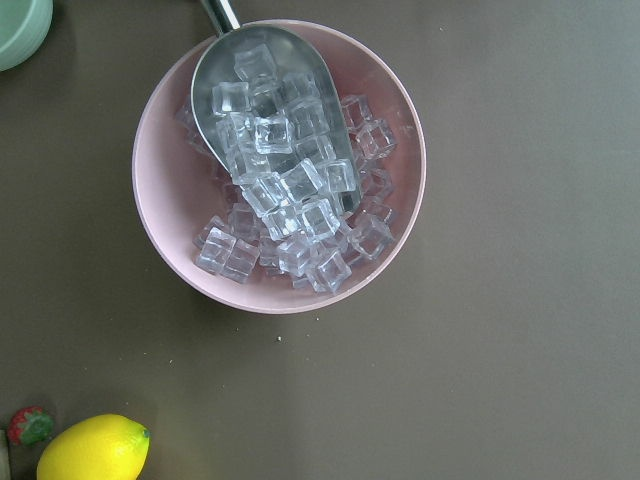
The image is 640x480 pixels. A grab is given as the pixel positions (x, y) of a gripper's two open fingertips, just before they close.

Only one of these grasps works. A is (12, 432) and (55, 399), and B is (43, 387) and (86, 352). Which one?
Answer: A

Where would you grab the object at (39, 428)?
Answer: [[25, 393], [53, 448]]

